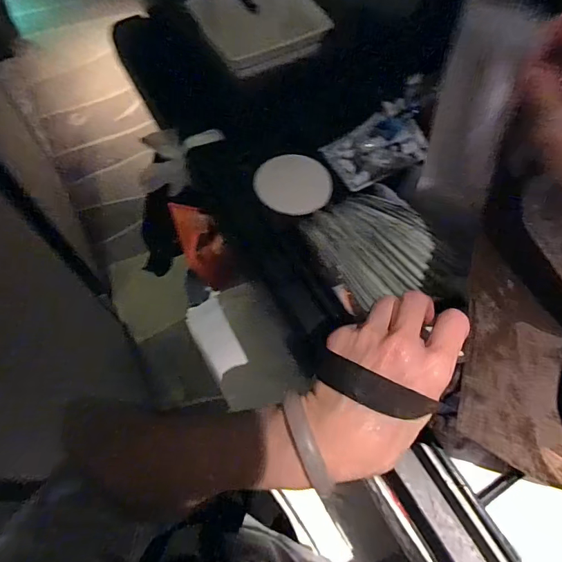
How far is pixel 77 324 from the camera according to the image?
637 mm

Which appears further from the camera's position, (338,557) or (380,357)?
(338,557)

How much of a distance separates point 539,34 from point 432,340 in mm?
209

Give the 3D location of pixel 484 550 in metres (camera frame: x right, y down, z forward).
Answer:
(0.158, 0.208, 0.323)

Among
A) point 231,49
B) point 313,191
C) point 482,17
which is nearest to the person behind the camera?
point 482,17

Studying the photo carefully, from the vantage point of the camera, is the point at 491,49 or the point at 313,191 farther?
the point at 313,191

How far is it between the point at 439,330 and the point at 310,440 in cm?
10.3

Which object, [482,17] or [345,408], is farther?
[482,17]

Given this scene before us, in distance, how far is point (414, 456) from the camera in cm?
35.9

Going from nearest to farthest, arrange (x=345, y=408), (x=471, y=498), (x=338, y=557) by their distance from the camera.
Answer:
(x=345, y=408) → (x=471, y=498) → (x=338, y=557)

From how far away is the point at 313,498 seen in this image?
62.5cm

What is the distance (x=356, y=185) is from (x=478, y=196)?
0.521 ft

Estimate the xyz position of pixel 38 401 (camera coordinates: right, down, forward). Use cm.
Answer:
(-33.3, 16.5, 59.0)

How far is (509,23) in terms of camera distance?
0.283 metres

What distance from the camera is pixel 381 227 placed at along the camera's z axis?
0.412m

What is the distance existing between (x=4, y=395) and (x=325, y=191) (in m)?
0.477

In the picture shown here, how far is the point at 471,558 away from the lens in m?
0.329

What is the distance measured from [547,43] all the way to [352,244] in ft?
0.679

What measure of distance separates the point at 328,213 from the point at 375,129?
17.5 cm

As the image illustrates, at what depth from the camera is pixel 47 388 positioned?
0.601 meters

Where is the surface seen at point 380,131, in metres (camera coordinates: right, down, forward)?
(0.124, -0.185, 0.526)

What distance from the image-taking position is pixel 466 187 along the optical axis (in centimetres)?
34.9

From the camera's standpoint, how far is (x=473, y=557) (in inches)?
12.95
